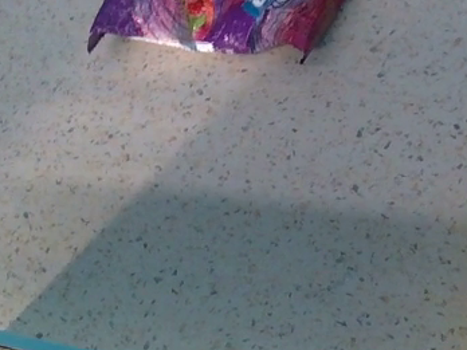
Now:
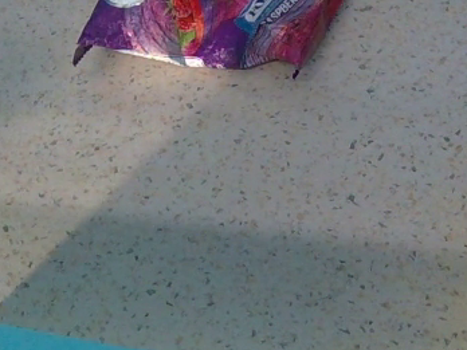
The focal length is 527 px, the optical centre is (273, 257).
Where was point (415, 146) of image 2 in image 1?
[423, 134]
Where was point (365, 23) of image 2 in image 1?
[379, 2]
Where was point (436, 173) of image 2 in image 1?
[443, 163]
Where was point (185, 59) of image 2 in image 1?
[196, 44]
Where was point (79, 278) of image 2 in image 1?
[92, 264]
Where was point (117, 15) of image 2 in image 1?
[127, 2]
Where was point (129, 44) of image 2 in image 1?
[140, 31]
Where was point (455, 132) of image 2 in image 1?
[466, 119]
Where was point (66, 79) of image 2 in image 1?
[83, 66]
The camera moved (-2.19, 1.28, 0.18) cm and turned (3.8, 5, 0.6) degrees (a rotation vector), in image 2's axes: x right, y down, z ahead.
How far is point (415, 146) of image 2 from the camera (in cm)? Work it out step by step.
In image 1: (423, 134)
Lens distortion: small
Without the rotation = (423, 134) rotated by (-3.8, -5, -0.6) degrees = (372, 171)
Parallax in x = 372 - 415 = -43 px
Pixels from centre = 372 - 273 = 99 px
Depth = (focal length * move right - pixels from centre * move ahead) / parallax = (527 * (-2.19) - 99 * 0.18) / (-43) = (-1154.13 - 17.82) / (-43) = -1171.95 / (-43) = 27.3 cm
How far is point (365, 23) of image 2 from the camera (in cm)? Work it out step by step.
In image 1: (379, 2)
Lens distortion: small
Without the rotation = (379, 2) rotated by (-3.8, -5, -0.6) degrees = (327, 46)
Parallax in x = 327 - 365 = -38 px
Pixels from centre = 327 - 273 = 54 px
Depth = (focal length * move right - pixels from centre * move ahead) / parallax = (527 * (-2.19) - 54 * 0.18) / (-38) = (-1154.13 - 9.72) / (-38) = -1163.85 / (-38) = 30.6 cm
